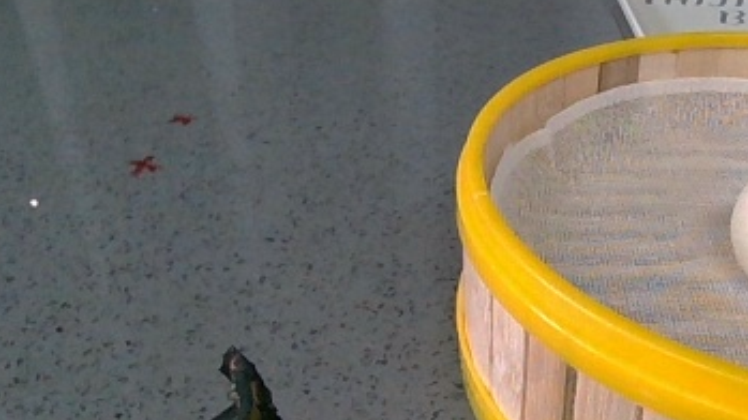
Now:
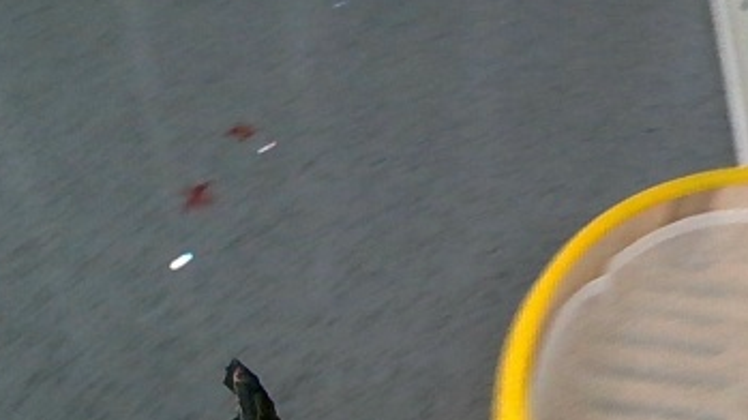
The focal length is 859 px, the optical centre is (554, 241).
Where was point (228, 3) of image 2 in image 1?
[158, 38]
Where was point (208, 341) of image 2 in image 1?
[165, 263]
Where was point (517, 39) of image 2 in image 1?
[439, 40]
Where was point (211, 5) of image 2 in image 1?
[142, 41]
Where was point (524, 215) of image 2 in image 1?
hidden
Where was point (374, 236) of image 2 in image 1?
[321, 177]
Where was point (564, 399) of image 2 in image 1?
[523, 223]
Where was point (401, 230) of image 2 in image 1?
[348, 170]
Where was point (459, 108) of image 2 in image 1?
[392, 87]
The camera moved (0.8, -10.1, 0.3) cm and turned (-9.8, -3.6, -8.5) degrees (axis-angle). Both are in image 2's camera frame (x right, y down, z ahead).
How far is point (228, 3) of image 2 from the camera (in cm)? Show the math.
Match in image 1: (158, 38)
Lens distortion: small
Without the rotation = (158, 38) rotated by (9.8, 3.6, 8.5) degrees = (245, -173)
Disparity in y = -173 − 3 = -176 px
Pixels from centre = -173 − 241 = -414 px
Depth = (focal length × move down − pixels from centre × move ahead) / disparity = (859 × (-10.1) − (-414) × 0.3) / (-176) = (-8675.9 − (-124.2)) / (-176) = -8551.7 / (-176) = 48.6 cm
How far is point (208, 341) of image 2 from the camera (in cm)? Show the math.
Match in image 1: (165, 263)
Lens distortion: small
Without the rotation = (165, 263) rotated by (9.8, 3.6, 8.5) degrees = (235, 63)
Disparity in y = 63 − 341 = -278 px
Pixels from centre = 63 − 241 = -178 px
Depth = (focal length × move down − pixels from centre × move ahead) / disparity = (859 × (-10.1) − (-178) × 0.3) / (-278) = (-8675.9 − (-53.4)) / (-278) = -8622.5 / (-278) = 31.0 cm
